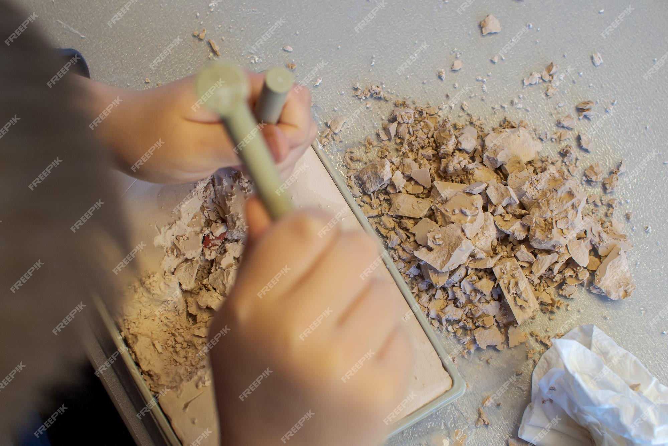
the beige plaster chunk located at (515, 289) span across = 1.4cm.
